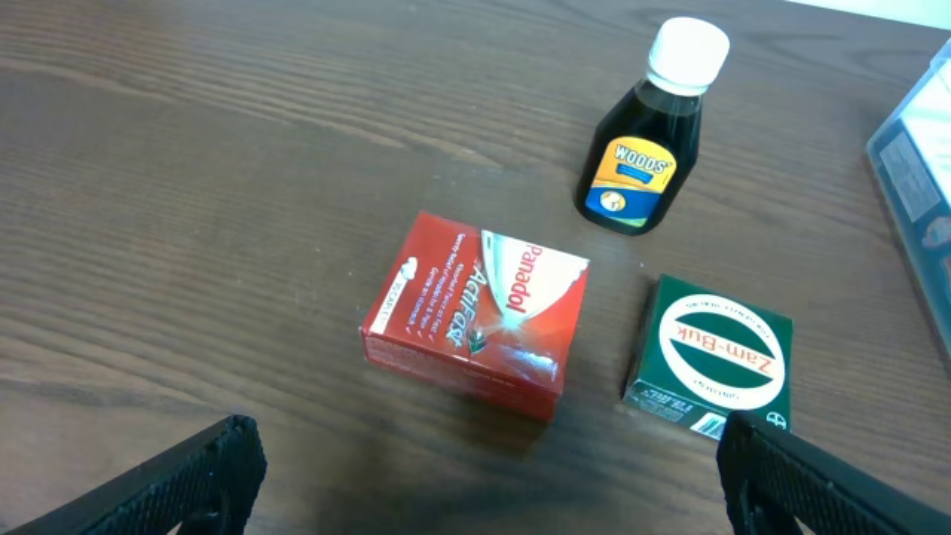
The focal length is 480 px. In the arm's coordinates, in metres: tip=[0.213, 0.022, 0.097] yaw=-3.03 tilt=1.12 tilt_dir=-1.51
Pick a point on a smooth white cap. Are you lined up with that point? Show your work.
Smooth white cap: pixel (691, 43)
Going straight down, the gripper lands at: (444, 534)
Error right in the picture ≈ 0.088 m
Error up in the picture ≈ 0.169 m
Picture right, in the arm's axes = (cos(yaw), sin(yaw)) = (cos(-3.03), sin(-3.03)) = (-0.994, -0.111)
Picture up, in the arm's axes = (-sin(yaw), cos(yaw)) = (0.111, -0.994)
Move = error right × picture right + error up × picture up = 0.088 × (-0.994, -0.111) + 0.169 × (0.111, -0.994) = (-0.069, -0.178) m
Goal = tip + move = (0.213, 0.022) + (-0.069, -0.178) = (0.144, -0.156) m
Distance to move = √((-0.069)² + (-0.178)²) = 0.191 m
Lined up (within 0.02 m)? 0.191 ≥ 0.02, so no
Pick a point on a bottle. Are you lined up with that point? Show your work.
Bottle: pixel (642, 155)
Going straight down, the gripper lands at: (444, 534)
Error right in the picture ≈ 0.085 m
Error up in the picture ≈ 0.159 m
Picture right, in the arm's axes = (cos(yaw), sin(yaw)) = (cos(-3.03), sin(-3.03)) = (-0.994, -0.111)
Picture up, in the arm's axes = (-sin(yaw), cos(yaw)) = (0.111, -0.994)
Move = error right × picture right + error up × picture up = 0.085 × (-0.994, -0.111) + 0.159 × (0.111, -0.994) = (-0.067, -0.167) m
Goal = tip + move = (0.213, 0.022) + (-0.067, -0.167) = (0.146, -0.145) m
Distance to move = √((-0.067)² + (-0.167)²) = 0.180 m
Lined up (within 0.02 m)? 0.180 ≥ 0.02, so no
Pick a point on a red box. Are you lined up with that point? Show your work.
Red box: pixel (470, 321)
Going straight down, the gripper lands at: (444, 534)
Error right in the picture ≈ 0.004 m
Error up in the picture ≈ 0.076 m
Picture right, in the arm's axes = (cos(yaw), sin(yaw)) = (cos(-3.03), sin(-3.03)) = (-0.994, -0.111)
Picture up, in the arm's axes = (-sin(yaw), cos(yaw)) = (0.111, -0.994)
Move = error right × picture right + error up × picture up = 0.004 × (-0.994, -0.111) + 0.076 × (0.111, -0.994) = (0.004, -0.076) m
Goal = tip + move = (0.213, 0.022) + (0.004, -0.076) = (0.217, -0.054) m
Distance to move = √(0.004² + (-0.076)²) = 0.076 m
Lined up (within 0.02 m)? 0.076 ≥ 0.02, so no
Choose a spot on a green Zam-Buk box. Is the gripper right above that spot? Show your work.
Green Zam-Buk box: pixel (711, 369)
Going straight down, the gripper lands at: (444, 534)
Error right in the picture ≈ 0.110 m
Error up in the picture ≈ 0.062 m
Picture right, in the arm's axes = (cos(yaw), sin(yaw)) = (cos(-3.03), sin(-3.03)) = (-0.994, -0.111)
Picture up, in the arm's axes = (-sin(yaw), cos(yaw)) = (0.111, -0.994)
Move = error right × picture right + error up × picture up = 0.110 × (-0.994, -0.111) + 0.062 × (0.111, -0.994) = (-0.102, -0.074) m
Goal = tip + move = (0.213, 0.022) + (-0.102, -0.074) = (0.111, -0.052) m
Distance to move = √((-0.102)² + (-0.074)²) = 0.126 m
Lined up (within 0.02 m)? 0.126 ≥ 0.02, so no
